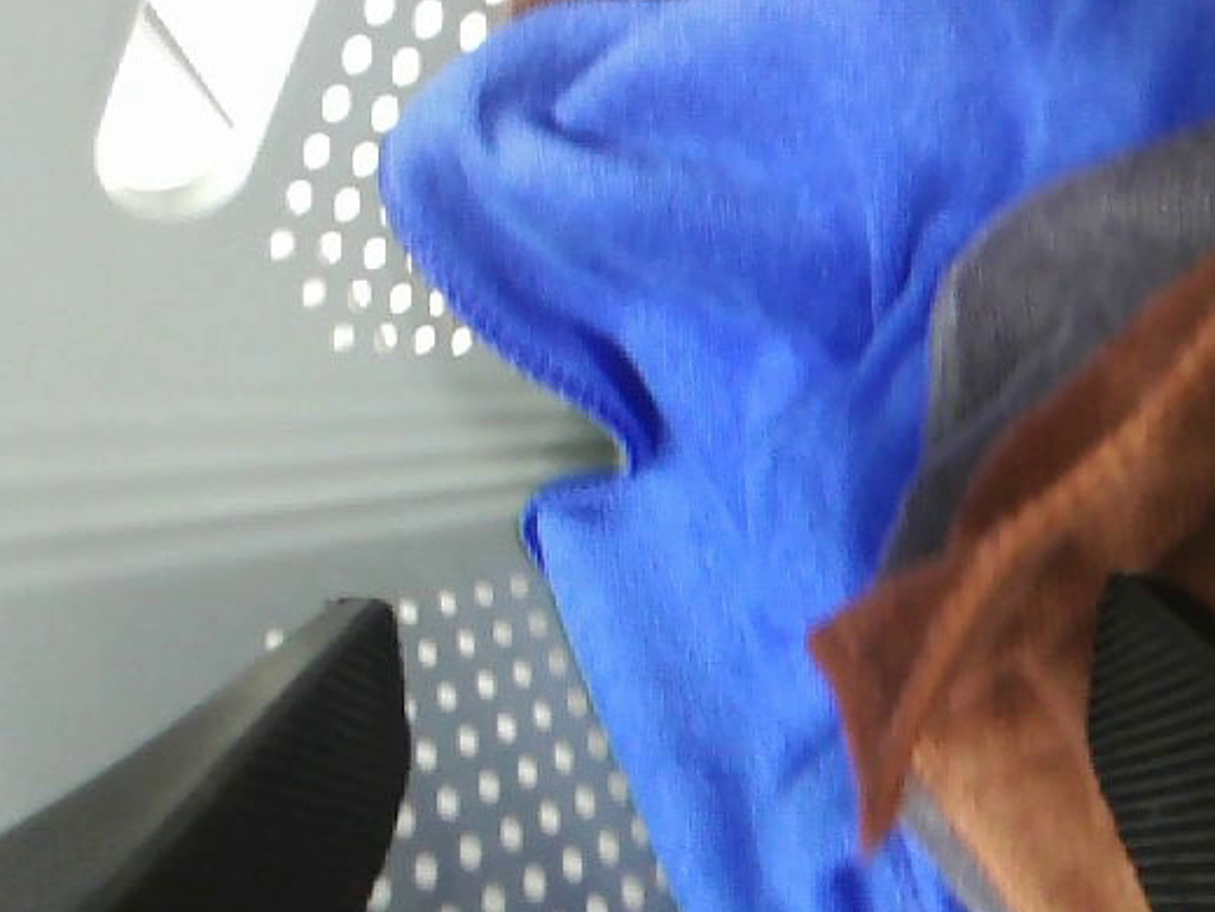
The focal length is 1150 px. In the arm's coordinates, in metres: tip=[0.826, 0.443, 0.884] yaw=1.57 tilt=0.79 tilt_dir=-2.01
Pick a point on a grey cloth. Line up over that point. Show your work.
Grey cloth: pixel (1092, 232)
Spot straight below the gripper: (910, 611)
Gap right in the image ≈ 0.003 m
Gap up in the image ≈ 0.050 m
Image right, in the arm's axes = (cos(yaw), sin(yaw)) = (cos(1.57), sin(1.57)) = (0.001, 1.000)
Image up, in the arm's axes = (-sin(yaw), cos(yaw)) = (-1.000, 0.001)
Move = gap right × image right + gap up × image up = 0.003 × (0.001, 1.000) + 0.050 × (-1.000, 0.001) = (-0.050, 0.003) m
Target = tip + move = (0.826, 0.443) + (-0.050, 0.003) = (0.776, 0.446) m
Distance to move = √((-0.050)² + 0.003²) = 0.050 m
Lined up already (within 0.02 m)? 0.050 ≥ 0.02, so no
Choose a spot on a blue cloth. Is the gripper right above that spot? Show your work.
Blue cloth: pixel (765, 209)
Spot straight below the gripper: (910, 611)
Gap right in the image ≈ -0.064 m
Gap up in the image ≈ 0.056 m
Image right, in the arm's axes = (cos(yaw), sin(yaw)) = (cos(1.57), sin(1.57)) = (0.001, 1.000)
Image up, in the arm's axes = (-sin(yaw), cos(yaw)) = (-1.000, 0.001)
Move = gap right × image right + gap up × image up = -0.064 × (0.001, 1.000) + 0.056 × (-1.000, 0.001) = (-0.056, -0.064) m
Target = tip + move = (0.826, 0.443) + (-0.056, -0.064) = (0.770, 0.379) m
Distance to move = √((-0.056)² + (-0.064)²) = 0.085 m
Lined up (within 0.02 m)? 0.085 ≥ 0.02, so no
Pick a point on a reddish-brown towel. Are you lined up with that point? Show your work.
Reddish-brown towel: pixel (1209, 396)
Spot straight below the gripper: (910, 611)
Gap right in the image ≈ 0.033 m
Gap up in the image ≈ 0.029 m
Image right, in the arm's axes = (cos(yaw), sin(yaw)) = (cos(1.57), sin(1.57)) = (0.001, 1.000)
Image up, in the arm's axes = (-sin(yaw), cos(yaw)) = (-1.000, 0.001)
Move = gap right × image right + gap up × image up = 0.033 × (0.001, 1.000) + 0.029 × (-1.000, 0.001) = (-0.029, 0.033) m
Target = tip + move = (0.826, 0.443) + (-0.029, 0.033) = (0.797, 0.476) m
Distance to move = √((-0.029)² + 0.033²) = 0.044 m
Lined up (within 0.02 m)? 0.044 ≥ 0.02, so no
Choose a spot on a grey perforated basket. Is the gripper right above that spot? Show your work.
Grey perforated basket: pixel (344, 443)
Spot straight below the gripper: (910, 611)
Gap right in the image ≈ -0.157 m
Gap up in the image ≈ 0.005 m
Image right, in the arm's axes = (cos(yaw), sin(yaw)) = (cos(1.57), sin(1.57)) = (0.001, 1.000)
Image up, in the arm's axes = (-sin(yaw), cos(yaw)) = (-1.000, 0.001)
Move = gap right × image right + gap up × image up = -0.157 × (0.001, 1.000) + 0.005 × (-1.000, 0.001) = (-0.005, -0.157) m
Target = tip + move = (0.826, 0.443) + (-0.005, -0.157) = (0.821, 0.286) m
Distance to move = √((-0.005)² + (-0.157)²) = 0.157 m
Lined up (within 0.02 m)? 0.157 ≥ 0.02, so no
